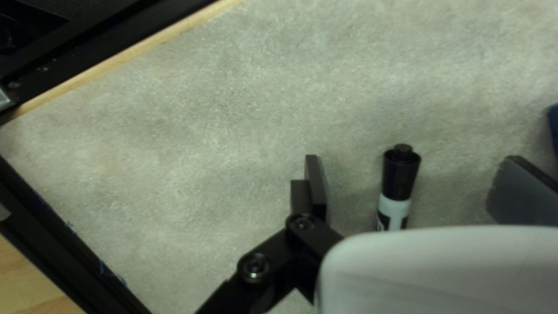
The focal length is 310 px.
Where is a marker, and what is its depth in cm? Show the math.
Position in the image: (402, 159)
Edges: (382, 186), (411, 189)
Apparent size = sqrt((411 - 382)**2 + (189 - 186)**2) = 29 px
True size ~ 1.5 cm
Depth = focal length * true size / apparent size = 310 * 1.5 / 29 = 16.0 cm
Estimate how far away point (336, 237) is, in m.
0.099
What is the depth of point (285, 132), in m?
0.166
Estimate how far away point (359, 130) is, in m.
0.165
